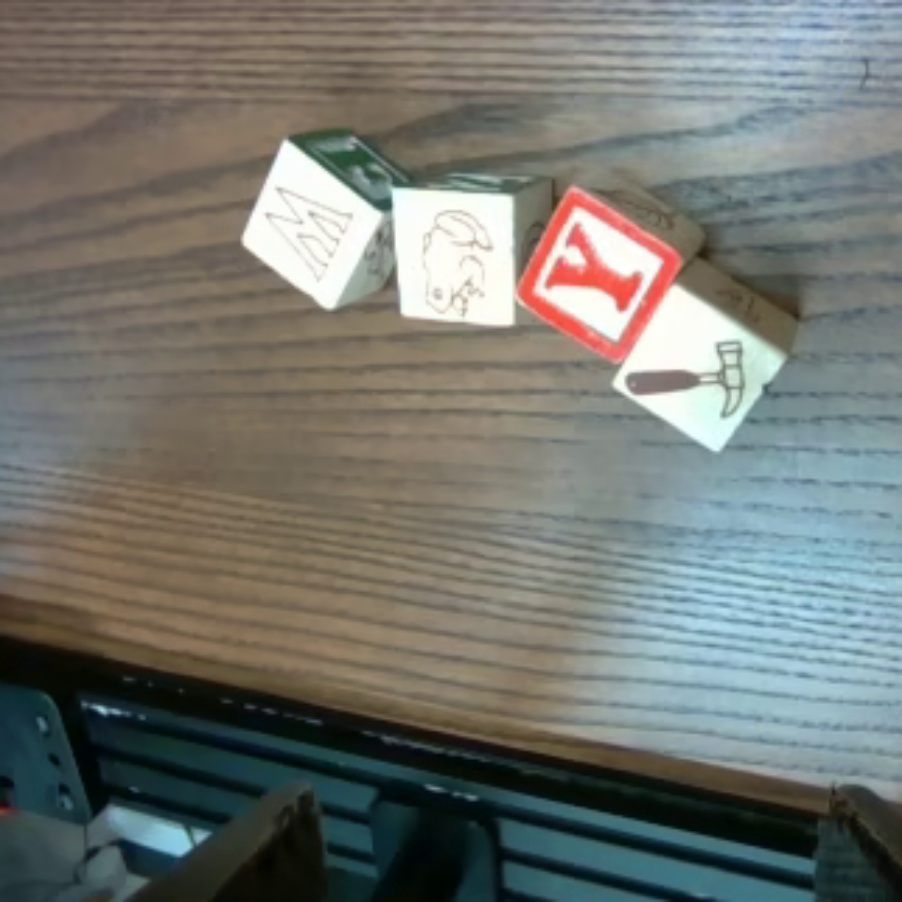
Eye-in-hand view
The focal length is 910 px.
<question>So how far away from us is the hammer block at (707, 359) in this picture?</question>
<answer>204 millimetres</answer>
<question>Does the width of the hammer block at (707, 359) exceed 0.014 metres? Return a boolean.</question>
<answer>True</answer>
